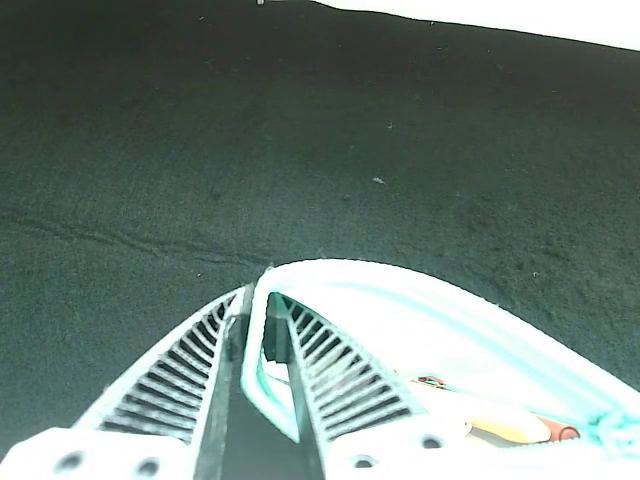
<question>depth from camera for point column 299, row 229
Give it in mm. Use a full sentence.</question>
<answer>The camera sees point column 299, row 229 at a depth of 341 millimeters.</answer>
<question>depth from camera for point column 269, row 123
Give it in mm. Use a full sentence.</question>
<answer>The camera sees point column 269, row 123 at a depth of 393 millimeters.</answer>
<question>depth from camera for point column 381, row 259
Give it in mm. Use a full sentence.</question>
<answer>The camera sees point column 381, row 259 at a depth of 315 millimeters.</answer>
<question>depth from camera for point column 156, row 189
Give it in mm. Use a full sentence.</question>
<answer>The camera sees point column 156, row 189 at a depth of 389 millimeters.</answer>
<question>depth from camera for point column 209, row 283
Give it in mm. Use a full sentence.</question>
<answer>The camera sees point column 209, row 283 at a depth of 338 millimeters.</answer>
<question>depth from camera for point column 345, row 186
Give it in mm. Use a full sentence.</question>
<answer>The camera sees point column 345, row 186 at a depth of 348 millimeters.</answer>
